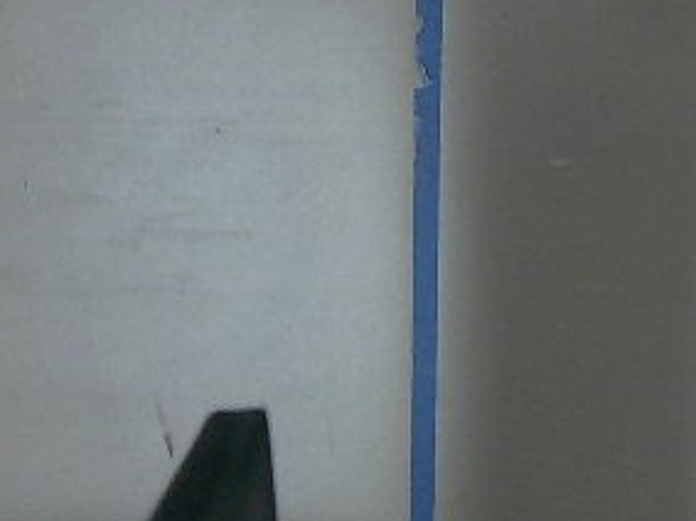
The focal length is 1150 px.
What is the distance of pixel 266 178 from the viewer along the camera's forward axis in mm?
438

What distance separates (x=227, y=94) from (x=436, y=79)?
3.01 inches

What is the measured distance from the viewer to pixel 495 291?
44.6cm

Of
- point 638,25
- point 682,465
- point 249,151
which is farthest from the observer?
point 682,465

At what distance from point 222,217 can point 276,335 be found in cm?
5.1

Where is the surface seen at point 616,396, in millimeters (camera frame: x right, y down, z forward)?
(107, 55, 457)

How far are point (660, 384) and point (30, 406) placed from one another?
9.75 inches

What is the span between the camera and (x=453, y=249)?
0.441 metres

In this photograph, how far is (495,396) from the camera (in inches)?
18.17

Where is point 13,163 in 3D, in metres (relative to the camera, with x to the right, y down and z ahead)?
(-0.122, -0.037, 0.447)

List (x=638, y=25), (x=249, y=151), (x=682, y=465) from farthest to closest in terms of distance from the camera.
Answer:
(x=682, y=465) > (x=249, y=151) > (x=638, y=25)

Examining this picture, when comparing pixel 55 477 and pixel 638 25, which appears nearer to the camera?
pixel 638 25

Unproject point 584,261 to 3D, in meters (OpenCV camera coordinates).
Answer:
(0.091, 0.001, 0.438)

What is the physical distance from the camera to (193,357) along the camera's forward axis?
46.7cm

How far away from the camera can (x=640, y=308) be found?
1.453ft

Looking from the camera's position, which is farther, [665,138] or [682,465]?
[682,465]

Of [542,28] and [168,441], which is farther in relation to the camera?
[168,441]

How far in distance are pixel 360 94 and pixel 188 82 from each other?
62 millimetres

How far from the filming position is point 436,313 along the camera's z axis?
1.481 ft

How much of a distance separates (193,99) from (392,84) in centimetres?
7.3

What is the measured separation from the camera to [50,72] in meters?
0.434

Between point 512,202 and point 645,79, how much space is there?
0.068 meters

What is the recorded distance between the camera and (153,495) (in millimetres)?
490
